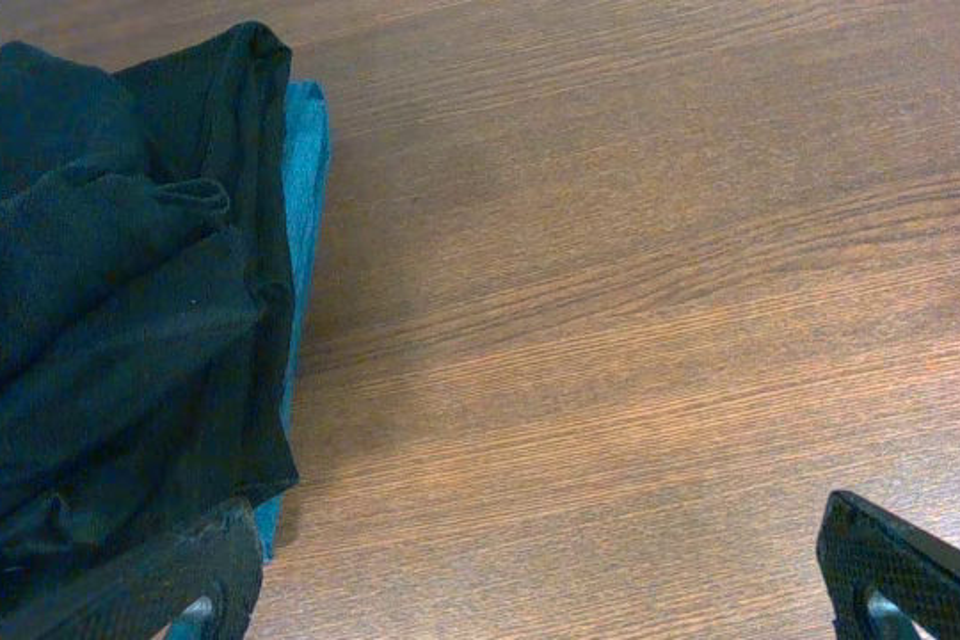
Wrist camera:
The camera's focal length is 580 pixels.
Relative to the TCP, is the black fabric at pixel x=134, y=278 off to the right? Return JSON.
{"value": false}
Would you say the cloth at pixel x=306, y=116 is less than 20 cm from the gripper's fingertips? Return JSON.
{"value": false}
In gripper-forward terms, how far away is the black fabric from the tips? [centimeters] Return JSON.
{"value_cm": 14.0}
